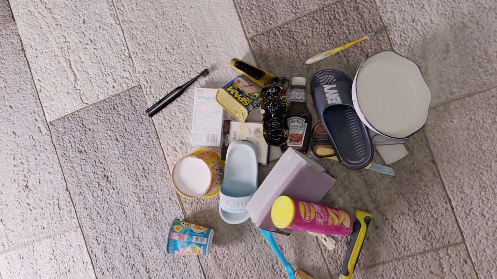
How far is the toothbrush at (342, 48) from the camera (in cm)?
89.8
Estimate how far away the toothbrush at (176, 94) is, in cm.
99.0
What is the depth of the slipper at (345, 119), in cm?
85.4
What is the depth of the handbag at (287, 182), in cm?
88.2
